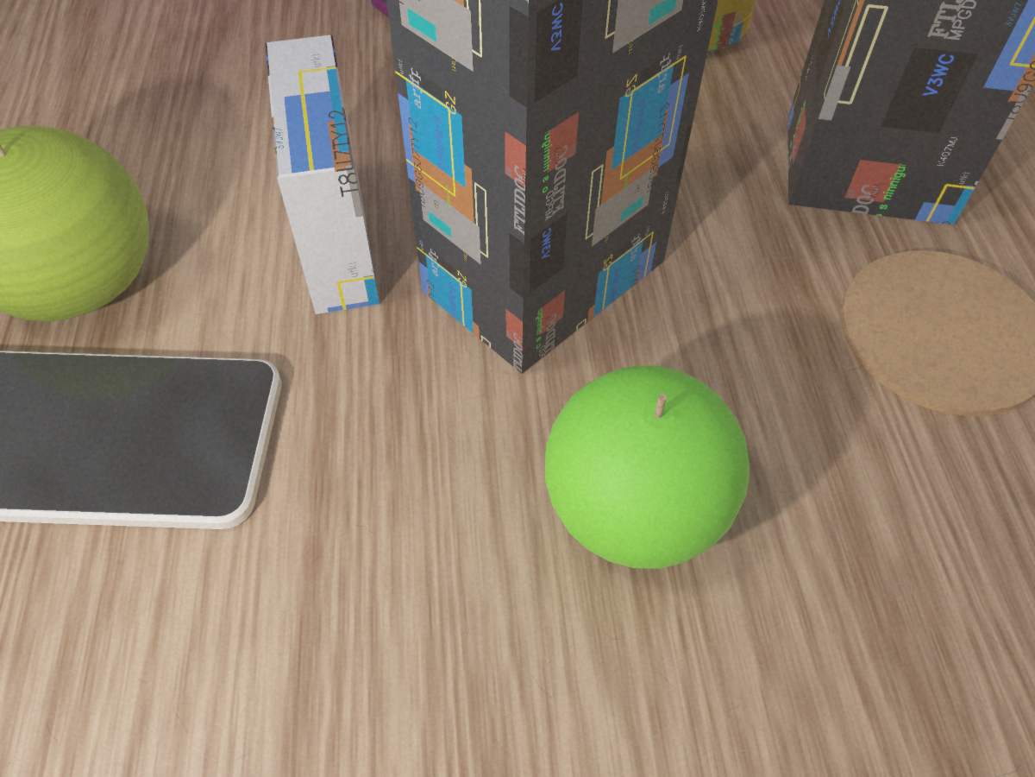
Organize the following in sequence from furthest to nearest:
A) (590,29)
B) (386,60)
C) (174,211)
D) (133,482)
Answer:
1. (386,60)
2. (174,211)
3. (133,482)
4. (590,29)

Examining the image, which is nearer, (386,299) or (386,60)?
(386,299)

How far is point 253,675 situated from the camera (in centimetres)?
30.0

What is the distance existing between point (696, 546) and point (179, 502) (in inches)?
7.41

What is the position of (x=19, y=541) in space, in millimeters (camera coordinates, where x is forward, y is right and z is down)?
(327, -185, 57)

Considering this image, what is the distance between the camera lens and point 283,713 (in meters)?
0.29

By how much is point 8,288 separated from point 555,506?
228 mm

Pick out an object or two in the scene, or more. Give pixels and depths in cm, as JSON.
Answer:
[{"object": "box", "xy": [319, 173], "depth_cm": 32.7}]

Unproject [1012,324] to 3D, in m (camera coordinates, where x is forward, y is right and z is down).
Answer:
(0.384, 0.215, -0.028)

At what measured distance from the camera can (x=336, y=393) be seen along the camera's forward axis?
0.37m

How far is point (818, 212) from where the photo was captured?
42.9 centimetres

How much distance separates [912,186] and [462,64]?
243mm

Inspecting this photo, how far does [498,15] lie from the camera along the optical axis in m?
0.25

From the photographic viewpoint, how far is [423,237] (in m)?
0.36

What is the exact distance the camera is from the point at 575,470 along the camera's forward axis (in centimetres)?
28.6

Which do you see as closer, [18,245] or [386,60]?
[18,245]

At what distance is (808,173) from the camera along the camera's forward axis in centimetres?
41.3

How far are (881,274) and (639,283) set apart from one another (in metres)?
0.11
